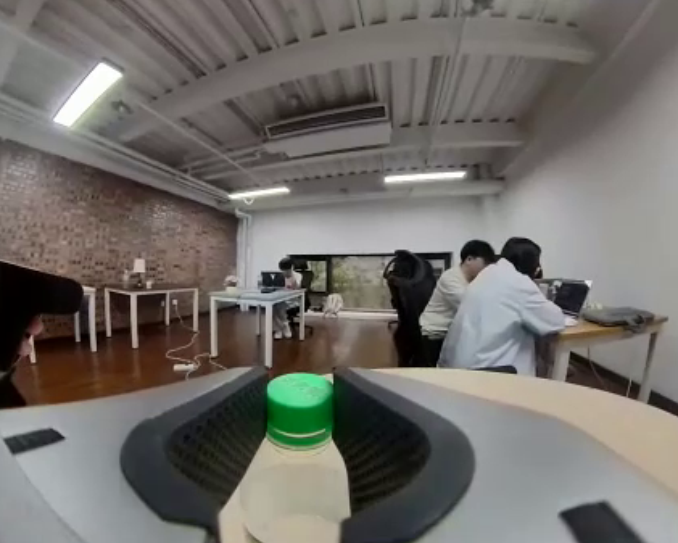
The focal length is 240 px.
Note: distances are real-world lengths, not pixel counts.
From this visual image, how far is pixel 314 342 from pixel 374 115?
309.4 cm

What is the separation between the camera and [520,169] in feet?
10.358

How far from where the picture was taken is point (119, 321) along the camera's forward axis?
102.60 inches

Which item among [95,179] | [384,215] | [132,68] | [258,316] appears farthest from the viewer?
[384,215]

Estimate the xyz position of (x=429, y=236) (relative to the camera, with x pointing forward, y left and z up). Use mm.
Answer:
(4734, -1797, 674)

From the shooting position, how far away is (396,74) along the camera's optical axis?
2051mm

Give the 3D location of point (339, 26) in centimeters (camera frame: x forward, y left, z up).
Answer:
(143.4, -7.7, 199.2)

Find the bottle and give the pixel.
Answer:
(297,505)

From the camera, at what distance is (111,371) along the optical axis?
163.4 centimetres

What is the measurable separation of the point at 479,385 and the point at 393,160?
423.8 cm

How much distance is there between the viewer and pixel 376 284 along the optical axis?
16.769 feet

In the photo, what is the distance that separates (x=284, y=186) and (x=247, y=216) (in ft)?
6.286

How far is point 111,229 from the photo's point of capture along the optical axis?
2.499 metres

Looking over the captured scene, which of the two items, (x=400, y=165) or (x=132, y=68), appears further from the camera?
(x=400, y=165)

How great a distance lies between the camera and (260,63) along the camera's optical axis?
1.625m

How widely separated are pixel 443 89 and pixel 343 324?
4007mm

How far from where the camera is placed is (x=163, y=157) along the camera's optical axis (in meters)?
3.125

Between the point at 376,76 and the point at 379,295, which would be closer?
the point at 376,76
